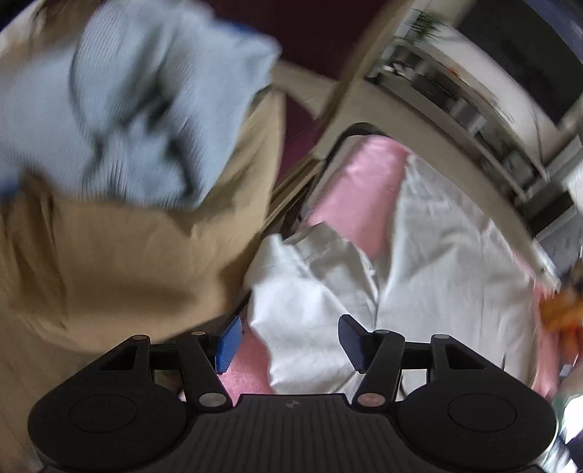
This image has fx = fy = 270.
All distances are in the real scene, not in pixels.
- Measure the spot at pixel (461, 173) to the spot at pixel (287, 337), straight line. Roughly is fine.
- The distance is about 182 cm.
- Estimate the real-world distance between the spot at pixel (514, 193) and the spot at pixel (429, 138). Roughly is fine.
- Somewhere around 103 cm.
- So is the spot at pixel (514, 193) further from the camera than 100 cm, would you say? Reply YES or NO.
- YES
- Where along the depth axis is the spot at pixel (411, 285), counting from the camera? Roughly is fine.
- About 32 cm from the camera.
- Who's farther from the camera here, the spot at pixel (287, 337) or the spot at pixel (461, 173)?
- The spot at pixel (461, 173) sits farther back.
